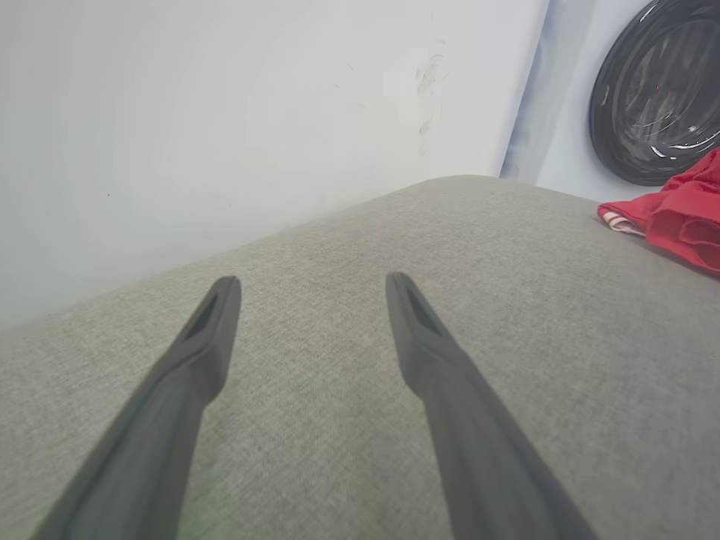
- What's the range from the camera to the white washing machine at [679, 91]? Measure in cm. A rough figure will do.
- As far as I can tell, the white washing machine at [679, 91] is 84cm from the camera.
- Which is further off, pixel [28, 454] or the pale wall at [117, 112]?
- Of pixel [28, 454] and the pale wall at [117, 112], the camera is farther from the pale wall at [117, 112].
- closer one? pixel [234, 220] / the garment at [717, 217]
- Of pixel [234, 220] and the garment at [717, 217], the one in front from the camera's view is the garment at [717, 217].
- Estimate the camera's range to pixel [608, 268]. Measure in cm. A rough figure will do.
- From where the picture was taken, pixel [608, 268] is about 27cm away.
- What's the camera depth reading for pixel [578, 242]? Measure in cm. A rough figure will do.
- The distance from the camera to pixel [578, 242] comes out to 31cm.
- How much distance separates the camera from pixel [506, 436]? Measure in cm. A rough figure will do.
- Seen from the camera, pixel [506, 436] lies at a depth of 6cm.
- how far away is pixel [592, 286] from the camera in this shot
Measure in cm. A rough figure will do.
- Pixel [592, 286] appears at a camera distance of 24cm.
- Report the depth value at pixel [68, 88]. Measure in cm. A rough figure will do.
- The range from the camera to pixel [68, 88] is 27cm.
